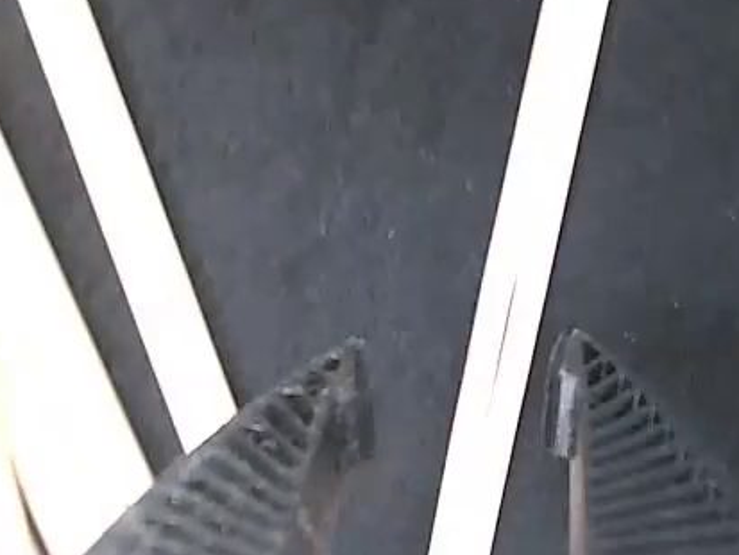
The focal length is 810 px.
The lone stick at column 526, row 240 sits deeper in the scene than pixel column 335, row 376, by 3.4 cm.
In this image, the depth of pixel column 77, row 174 is roughly 16.3 cm.
The image puts pixel column 467, row 281 at a depth of 15.9 cm.
The camera depth at pixel column 288, row 253 is 16.1 cm.
A string stretched from the lone stick at column 526, row 240 to pixel column 467, row 281 would measure 1.4 cm.
Relative to the camera, pixel column 315, row 192 sits at a depth of 16.0 cm.
